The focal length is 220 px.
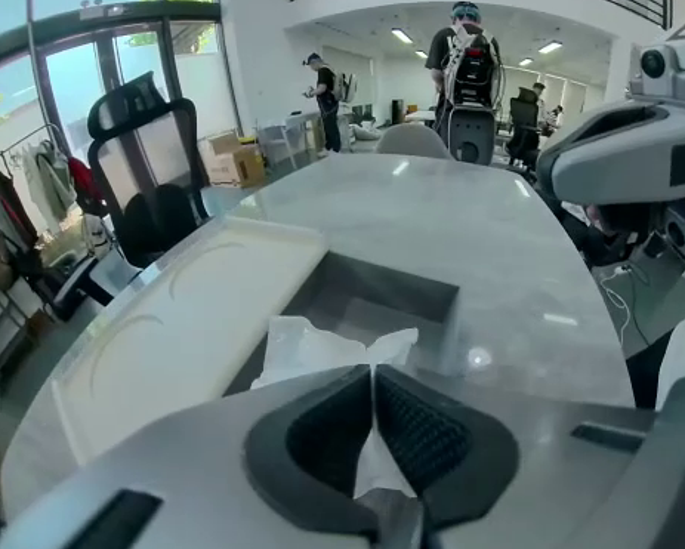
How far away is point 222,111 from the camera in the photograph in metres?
2.802

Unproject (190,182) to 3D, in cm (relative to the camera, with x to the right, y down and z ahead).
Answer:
(-56.2, -32.1, 70.4)

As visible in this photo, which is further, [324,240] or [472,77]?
[472,77]

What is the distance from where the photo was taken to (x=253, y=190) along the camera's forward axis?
2.613m

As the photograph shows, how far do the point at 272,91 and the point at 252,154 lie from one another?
60.26 inches

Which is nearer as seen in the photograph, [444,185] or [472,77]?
[444,185]

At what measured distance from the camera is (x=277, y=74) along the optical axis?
9.668 ft

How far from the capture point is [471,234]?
311mm

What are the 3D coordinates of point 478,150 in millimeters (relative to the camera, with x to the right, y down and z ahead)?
(764, -707, 1014)

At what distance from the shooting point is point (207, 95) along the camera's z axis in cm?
249.3

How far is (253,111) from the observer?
2.936 metres

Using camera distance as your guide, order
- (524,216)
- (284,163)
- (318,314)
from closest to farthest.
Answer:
(318,314), (524,216), (284,163)

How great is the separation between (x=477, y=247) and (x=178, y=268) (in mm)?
373

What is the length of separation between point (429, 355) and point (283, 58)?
4804 millimetres

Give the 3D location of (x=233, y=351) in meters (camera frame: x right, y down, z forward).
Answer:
(-0.070, 0.049, 0.134)

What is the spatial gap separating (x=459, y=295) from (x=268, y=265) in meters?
0.162

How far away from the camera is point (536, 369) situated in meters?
0.154

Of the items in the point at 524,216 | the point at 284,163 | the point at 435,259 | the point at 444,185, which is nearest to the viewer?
the point at 435,259

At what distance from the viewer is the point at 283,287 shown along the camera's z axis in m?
0.170

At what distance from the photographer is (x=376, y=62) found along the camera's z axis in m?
4.096

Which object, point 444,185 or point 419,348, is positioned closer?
point 419,348

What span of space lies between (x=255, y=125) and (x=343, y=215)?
3736mm

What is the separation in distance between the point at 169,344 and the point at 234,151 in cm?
309.6
